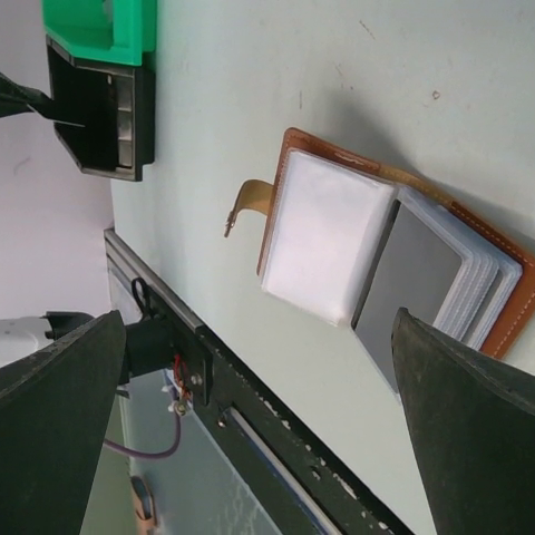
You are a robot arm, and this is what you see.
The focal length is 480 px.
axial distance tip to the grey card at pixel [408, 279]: 2.3 inches
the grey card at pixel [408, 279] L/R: right
